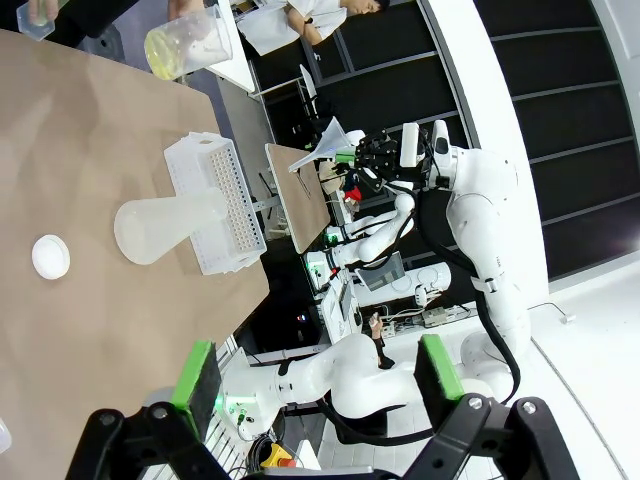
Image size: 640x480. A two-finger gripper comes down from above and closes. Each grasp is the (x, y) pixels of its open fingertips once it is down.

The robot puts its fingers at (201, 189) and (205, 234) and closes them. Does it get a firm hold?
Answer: Yes

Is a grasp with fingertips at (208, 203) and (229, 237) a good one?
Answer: No

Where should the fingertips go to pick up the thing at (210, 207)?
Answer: [[187, 190], [211, 228]]

